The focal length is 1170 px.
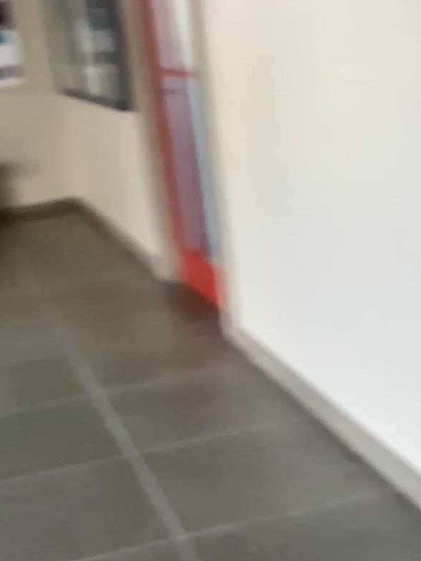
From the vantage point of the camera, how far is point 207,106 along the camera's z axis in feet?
15.2

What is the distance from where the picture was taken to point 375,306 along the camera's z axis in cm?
329

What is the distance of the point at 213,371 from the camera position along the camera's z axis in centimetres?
451

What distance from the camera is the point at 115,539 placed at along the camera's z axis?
10.5ft

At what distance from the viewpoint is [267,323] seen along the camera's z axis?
171 inches
